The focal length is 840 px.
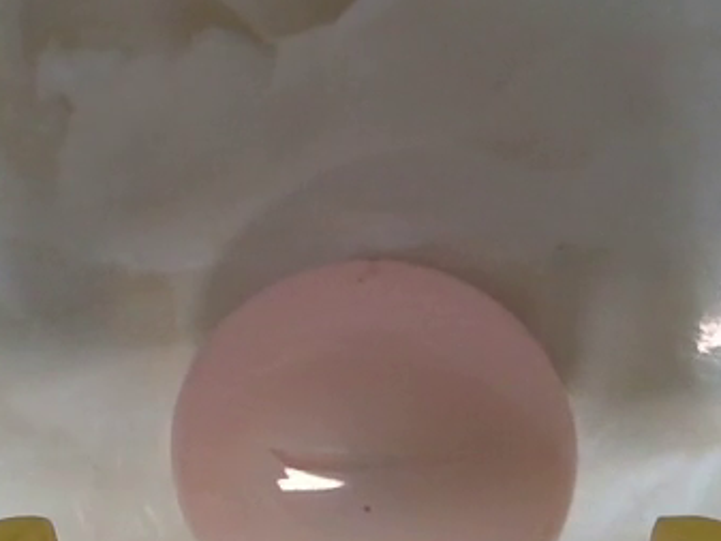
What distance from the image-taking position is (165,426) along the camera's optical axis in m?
0.12

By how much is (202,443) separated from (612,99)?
64 mm

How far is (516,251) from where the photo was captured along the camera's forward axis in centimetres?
10.6

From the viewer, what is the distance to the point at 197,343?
0.11 meters

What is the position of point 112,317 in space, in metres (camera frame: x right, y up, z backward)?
(-0.033, -0.006, -0.113)

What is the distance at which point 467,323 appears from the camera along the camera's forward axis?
0.326ft

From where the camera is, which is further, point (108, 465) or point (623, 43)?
point (108, 465)

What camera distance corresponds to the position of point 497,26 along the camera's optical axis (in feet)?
0.32

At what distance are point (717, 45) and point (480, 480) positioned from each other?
0.187ft

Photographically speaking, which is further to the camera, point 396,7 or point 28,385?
point 28,385

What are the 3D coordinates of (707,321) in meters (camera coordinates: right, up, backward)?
(0.044, -0.006, -0.108)

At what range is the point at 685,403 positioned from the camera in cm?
11.2

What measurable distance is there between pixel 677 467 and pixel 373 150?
0.06m

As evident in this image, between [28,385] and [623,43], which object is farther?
[28,385]

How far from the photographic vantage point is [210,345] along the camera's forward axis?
10.4cm

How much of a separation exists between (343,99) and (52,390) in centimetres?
5.8

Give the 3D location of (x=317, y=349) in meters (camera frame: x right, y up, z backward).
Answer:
(-0.005, -0.009, -0.097)

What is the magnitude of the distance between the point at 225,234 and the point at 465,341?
34mm

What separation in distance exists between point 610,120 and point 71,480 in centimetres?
8.9

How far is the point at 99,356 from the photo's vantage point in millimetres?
115

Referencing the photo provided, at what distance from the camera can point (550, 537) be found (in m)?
0.10
